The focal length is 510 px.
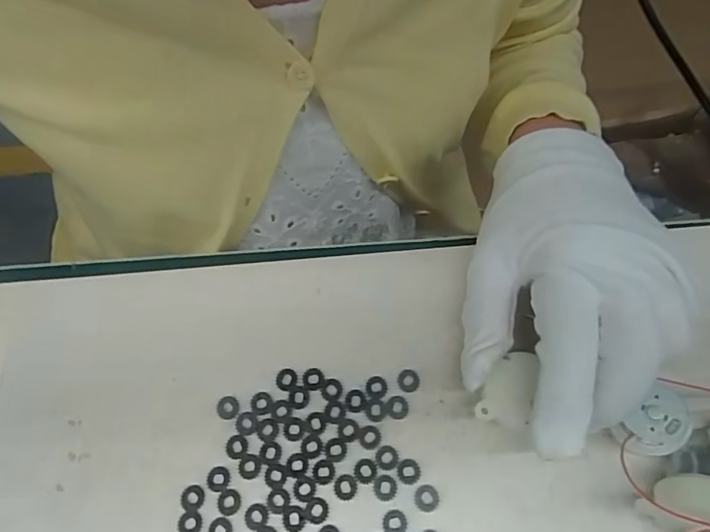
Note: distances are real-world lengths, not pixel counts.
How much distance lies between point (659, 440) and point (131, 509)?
8.84 inches

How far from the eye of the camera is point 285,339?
250 mm

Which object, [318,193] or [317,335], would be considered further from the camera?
[318,193]

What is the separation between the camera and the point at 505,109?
308 mm

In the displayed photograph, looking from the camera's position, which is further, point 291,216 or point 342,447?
point 291,216

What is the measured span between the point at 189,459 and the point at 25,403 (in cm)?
8.8

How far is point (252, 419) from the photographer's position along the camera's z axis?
23.7 cm

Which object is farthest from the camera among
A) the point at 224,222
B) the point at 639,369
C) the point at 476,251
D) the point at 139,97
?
the point at 224,222

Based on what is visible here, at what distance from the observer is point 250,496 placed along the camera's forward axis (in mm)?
224

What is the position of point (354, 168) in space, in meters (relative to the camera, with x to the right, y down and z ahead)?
(0.000, -0.054, 0.284)

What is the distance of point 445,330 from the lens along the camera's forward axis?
247 millimetres

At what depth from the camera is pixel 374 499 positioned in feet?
0.724

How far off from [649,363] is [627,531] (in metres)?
0.074

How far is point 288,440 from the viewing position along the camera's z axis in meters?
0.233

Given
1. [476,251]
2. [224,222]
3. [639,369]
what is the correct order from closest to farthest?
[639,369] → [476,251] → [224,222]

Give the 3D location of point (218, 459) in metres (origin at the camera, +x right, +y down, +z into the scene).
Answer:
(-0.062, 0.088, 0.231)

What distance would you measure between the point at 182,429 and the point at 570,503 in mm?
176

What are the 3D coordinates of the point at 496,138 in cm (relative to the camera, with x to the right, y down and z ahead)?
(8.7, -7.9, 31.1)

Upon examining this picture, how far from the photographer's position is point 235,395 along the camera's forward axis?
24.2 centimetres

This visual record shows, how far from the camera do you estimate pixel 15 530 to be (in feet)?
0.731

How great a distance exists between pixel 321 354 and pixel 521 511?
0.112 m

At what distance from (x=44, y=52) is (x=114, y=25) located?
0.098ft
